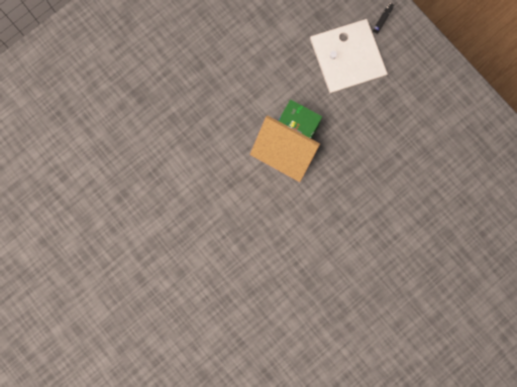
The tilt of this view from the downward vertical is 9°.
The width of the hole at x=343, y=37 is 1.6cm.
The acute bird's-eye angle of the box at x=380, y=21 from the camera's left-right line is 60°.
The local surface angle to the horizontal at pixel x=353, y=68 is 0°.
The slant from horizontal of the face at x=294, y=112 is 0°.
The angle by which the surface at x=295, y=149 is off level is 52°.
